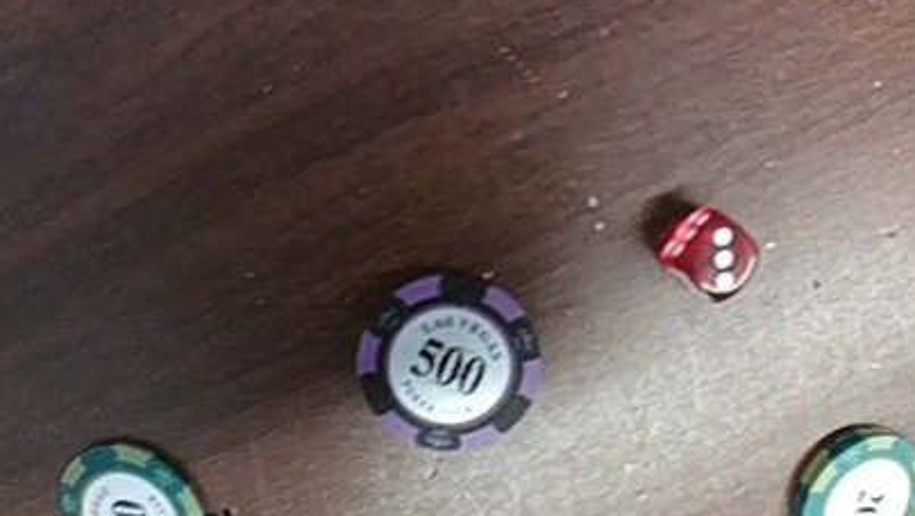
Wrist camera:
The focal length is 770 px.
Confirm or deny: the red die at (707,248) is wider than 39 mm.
No

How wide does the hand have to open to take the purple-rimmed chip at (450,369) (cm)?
Approximately 3.9 cm

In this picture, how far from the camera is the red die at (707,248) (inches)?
Approximately 6.3 in

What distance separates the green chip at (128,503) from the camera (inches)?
Approximately 6.2 in

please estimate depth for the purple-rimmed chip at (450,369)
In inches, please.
Approximately 6.4 in

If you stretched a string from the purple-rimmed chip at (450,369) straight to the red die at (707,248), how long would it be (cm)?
Approximately 6.1 cm

